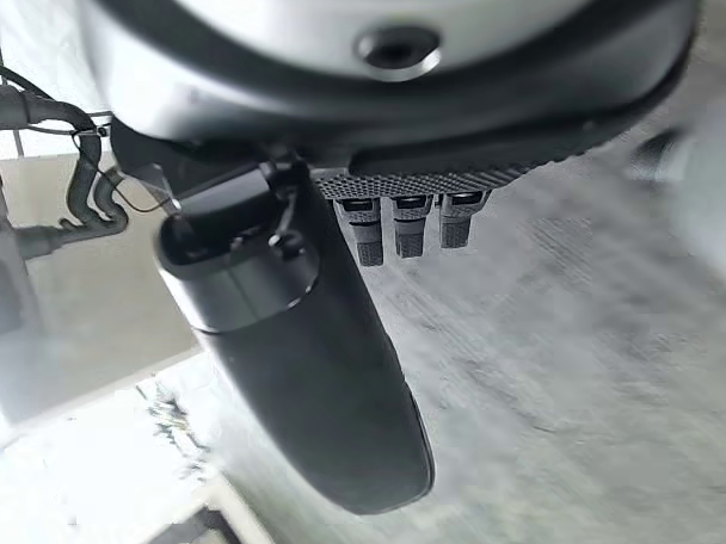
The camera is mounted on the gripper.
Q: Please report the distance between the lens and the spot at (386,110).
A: The spot at (386,110) sits about 2.0 in away.
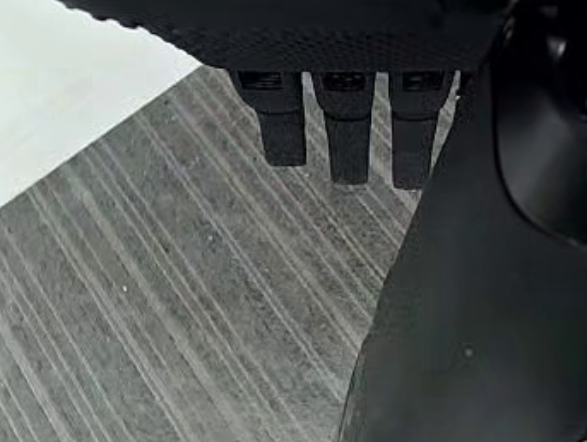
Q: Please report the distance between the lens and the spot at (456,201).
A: The spot at (456,201) sits about 2.5 in away.
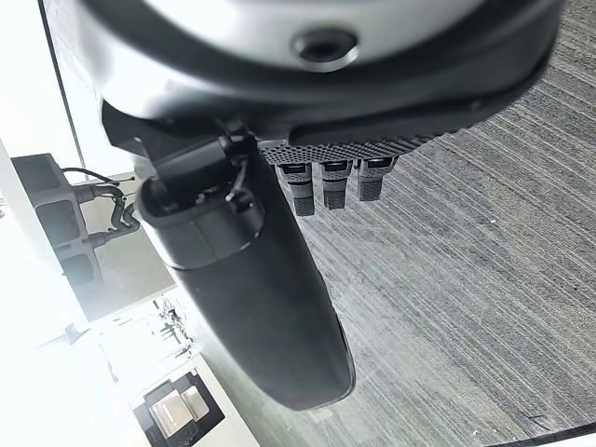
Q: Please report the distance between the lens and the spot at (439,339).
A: The spot at (439,339) sits about 29.3 in away.
